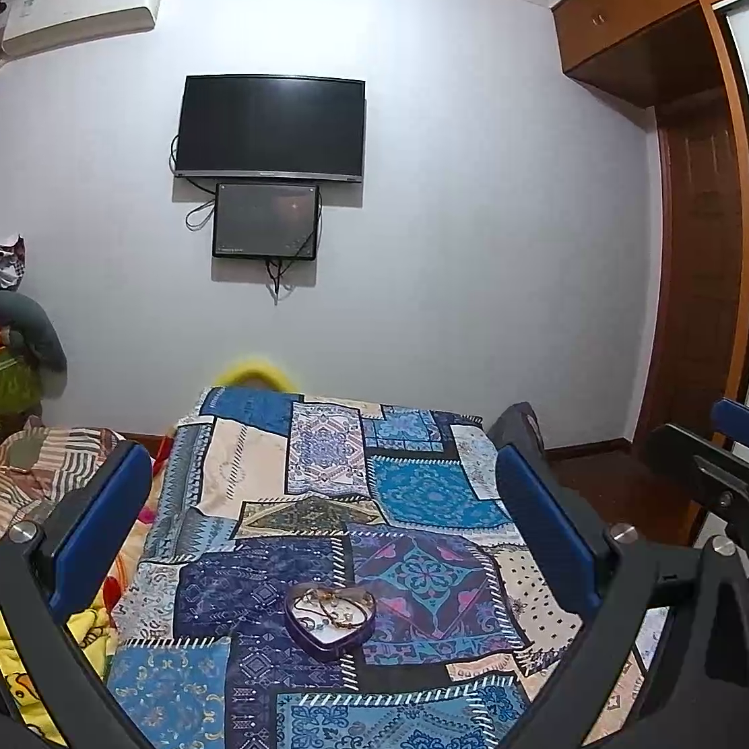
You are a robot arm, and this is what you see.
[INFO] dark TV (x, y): (271, 128)
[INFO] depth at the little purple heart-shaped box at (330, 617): 0.36 m
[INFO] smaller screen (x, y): (266, 222)
